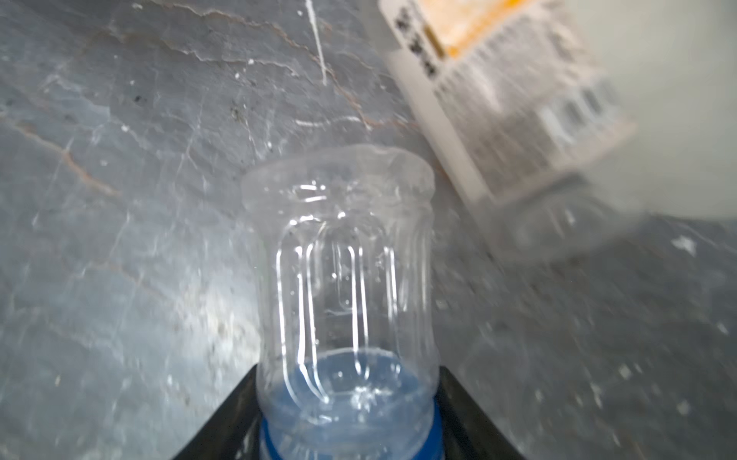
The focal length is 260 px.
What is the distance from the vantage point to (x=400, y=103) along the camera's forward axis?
0.134 m

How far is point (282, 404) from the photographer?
0.082 m

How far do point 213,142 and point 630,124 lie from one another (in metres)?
0.164

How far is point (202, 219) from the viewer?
129 mm

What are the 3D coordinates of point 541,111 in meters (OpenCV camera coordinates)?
(0.058, -0.034, 0.079)

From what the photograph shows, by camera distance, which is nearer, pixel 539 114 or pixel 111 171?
pixel 539 114

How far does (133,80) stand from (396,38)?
0.432 ft

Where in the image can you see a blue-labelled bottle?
[342,274]

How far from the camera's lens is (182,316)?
0.127 meters

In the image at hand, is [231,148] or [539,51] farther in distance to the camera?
[231,148]

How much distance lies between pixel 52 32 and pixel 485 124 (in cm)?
20.8

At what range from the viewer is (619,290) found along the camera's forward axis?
0.137 meters

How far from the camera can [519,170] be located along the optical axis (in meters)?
0.084

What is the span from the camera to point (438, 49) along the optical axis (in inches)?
3.38

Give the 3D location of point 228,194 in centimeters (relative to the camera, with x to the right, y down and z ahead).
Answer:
(-6.3, -1.7, 13.0)

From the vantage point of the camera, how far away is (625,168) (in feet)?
0.257

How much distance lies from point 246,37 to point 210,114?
4.2cm
